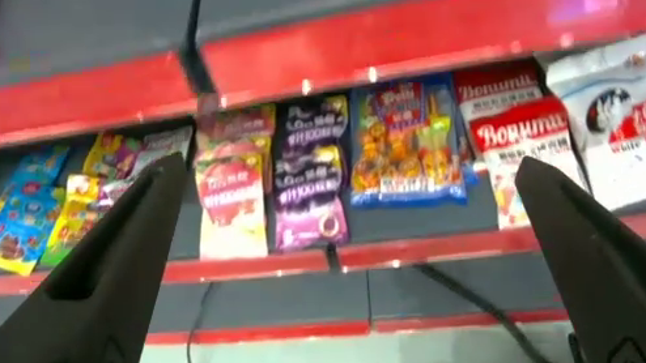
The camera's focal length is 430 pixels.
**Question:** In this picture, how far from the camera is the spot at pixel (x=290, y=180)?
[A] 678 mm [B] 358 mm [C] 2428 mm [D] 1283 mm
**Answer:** A

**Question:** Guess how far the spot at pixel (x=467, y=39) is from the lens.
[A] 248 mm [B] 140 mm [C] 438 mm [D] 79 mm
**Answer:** A

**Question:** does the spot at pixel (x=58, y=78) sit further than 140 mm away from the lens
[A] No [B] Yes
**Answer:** B

